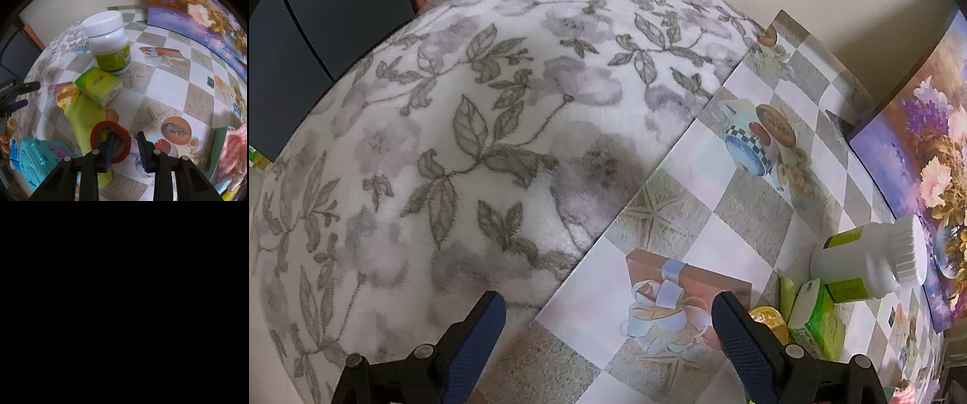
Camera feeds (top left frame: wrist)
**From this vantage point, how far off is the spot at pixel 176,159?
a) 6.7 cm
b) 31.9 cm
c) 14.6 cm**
a) 6.7 cm

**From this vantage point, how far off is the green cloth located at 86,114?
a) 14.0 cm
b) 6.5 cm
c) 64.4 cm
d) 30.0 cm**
a) 14.0 cm

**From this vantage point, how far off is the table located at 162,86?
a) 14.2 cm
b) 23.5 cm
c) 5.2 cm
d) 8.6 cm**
a) 14.2 cm

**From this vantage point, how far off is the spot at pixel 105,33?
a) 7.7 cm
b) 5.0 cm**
a) 7.7 cm

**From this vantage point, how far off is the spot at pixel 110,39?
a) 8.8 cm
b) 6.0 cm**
a) 8.8 cm

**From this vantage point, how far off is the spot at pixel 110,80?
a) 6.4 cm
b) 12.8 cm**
b) 12.8 cm

